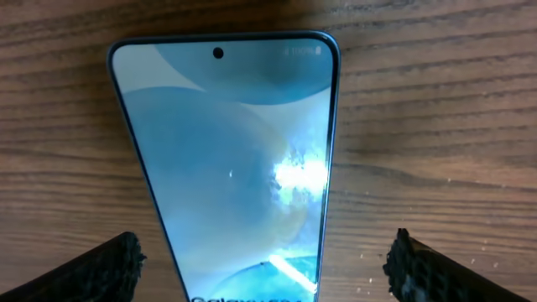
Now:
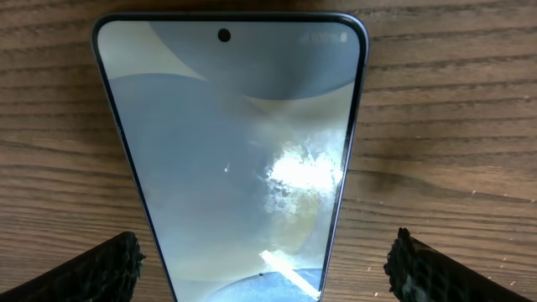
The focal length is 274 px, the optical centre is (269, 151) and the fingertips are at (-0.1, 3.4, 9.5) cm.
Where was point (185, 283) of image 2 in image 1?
[193, 275]
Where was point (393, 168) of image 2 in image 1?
[375, 161]
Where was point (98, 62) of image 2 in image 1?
[113, 80]
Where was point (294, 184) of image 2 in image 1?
[287, 180]
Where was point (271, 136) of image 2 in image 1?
[264, 138]
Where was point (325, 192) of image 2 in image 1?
[313, 187]
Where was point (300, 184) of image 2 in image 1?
[292, 179]
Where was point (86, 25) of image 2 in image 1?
[101, 49]
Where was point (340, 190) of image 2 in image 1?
[326, 185]
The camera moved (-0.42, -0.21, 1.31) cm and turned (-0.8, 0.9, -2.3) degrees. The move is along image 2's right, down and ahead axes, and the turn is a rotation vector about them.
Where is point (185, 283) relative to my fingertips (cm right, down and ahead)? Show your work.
Match in image 1: (193, 275)
Lens distortion: small
With the camera's turn undone = (193, 275) rotated by (0.8, -0.9, 2.3) degrees = (184, 268)
Shift in y = 268 - 283 = -15 px
Pixels from centre = 268 - 151 = 117 px
Depth = (focal length * move down - pixels from centre * move ahead) / shift = (274 * (-0.21) - 117 * 1.31) / (-15) = (-57.54 - 153.27) / (-15) = -210.81 / (-15) = 14.1 cm
Right of the camera = (x - centre x) * depth / focal length = (185 - 269) * 14.1 / 274 = -4.3 cm
Down from the camera = (y - centre y) * depth / focal length = (283 - 151) * 14.1 / 274 = 6.8 cm
From the fingertips = (right, down, depth) - fingertips = (-4.3, 6.8, 14.1) - (-0.1, 3.4, 9.5) = (-4.2, 3.4, 4.6) cm
Is that point where the fingertips would close? no
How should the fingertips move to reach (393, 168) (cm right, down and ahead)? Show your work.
Match in image 1: (375, 161)
Lens distortion: small
With the camera's turn undone = (375, 161) rotated by (0.8, -0.9, 2.3) degrees = (370, 161)
Shift in x = 370 - 393 = -23 px
Pixels from centre = 370 - 269 = 101 px
Depth = (focal length * move right - pixels from centre * move ahead) / shift = (274 * (-0.42) - 101 * 1.31) / (-23) = (-115.08 - 132.31) / (-23) = -247.39 / (-23) = 10.8 cm
Right of the camera = (x - centre x) * depth / focal length = (393 - 269) * 10.8 / 274 = 4.9 cm
Down from the camera = (y - centre y) * depth / focal length = (168 - 151) * 10.8 / 274 = 0.7 cm
From the fingertips = (right, down, depth) - fingertips = (4.9, 0.7, 10.8) - (-0.1, 3.4, 9.5) = (5.0, -2.7, 1.3) cm
Is that point where the fingertips would close? no
